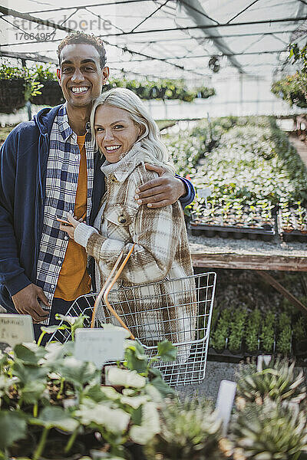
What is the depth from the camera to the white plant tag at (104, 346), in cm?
83.1
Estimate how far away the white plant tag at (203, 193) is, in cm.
260.8
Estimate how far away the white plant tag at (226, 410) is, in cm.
76.5
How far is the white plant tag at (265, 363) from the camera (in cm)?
91.3
